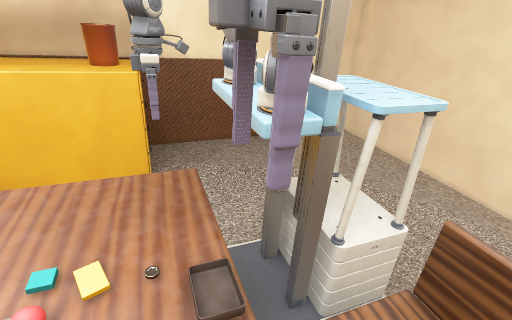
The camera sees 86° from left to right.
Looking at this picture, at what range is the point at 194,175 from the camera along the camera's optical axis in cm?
109.8

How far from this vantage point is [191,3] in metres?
2.805

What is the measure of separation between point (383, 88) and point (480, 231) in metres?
1.847

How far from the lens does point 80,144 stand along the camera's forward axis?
217.0cm

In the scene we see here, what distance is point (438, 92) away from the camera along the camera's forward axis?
2.748 meters

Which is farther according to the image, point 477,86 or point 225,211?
point 477,86

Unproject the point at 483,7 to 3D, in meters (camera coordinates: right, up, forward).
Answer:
(1.905, 1.277, 2.316)

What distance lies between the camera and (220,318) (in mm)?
563

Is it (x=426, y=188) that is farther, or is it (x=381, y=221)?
(x=426, y=188)

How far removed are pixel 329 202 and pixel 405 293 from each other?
0.447 meters

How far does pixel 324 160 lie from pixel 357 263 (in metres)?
0.486

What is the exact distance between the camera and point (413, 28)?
115.06 inches

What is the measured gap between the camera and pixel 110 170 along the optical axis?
2344 mm

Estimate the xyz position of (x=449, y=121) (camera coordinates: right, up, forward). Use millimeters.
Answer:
(1874, 373, 2679)

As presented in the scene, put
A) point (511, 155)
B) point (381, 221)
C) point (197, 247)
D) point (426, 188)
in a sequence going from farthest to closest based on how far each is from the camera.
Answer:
1. point (426, 188)
2. point (511, 155)
3. point (381, 221)
4. point (197, 247)

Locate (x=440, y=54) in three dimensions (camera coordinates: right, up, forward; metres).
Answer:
(1.794, 1.026, 2.689)

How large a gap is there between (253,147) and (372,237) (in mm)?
2331

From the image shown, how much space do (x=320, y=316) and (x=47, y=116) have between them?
2.204 m

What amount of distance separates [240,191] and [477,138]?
7.097ft

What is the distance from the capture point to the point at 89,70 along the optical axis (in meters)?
2.017

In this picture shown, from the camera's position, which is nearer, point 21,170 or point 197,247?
point 197,247

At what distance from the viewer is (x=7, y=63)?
2061 millimetres

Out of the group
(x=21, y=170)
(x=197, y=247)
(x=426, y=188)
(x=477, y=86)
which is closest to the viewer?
(x=197, y=247)
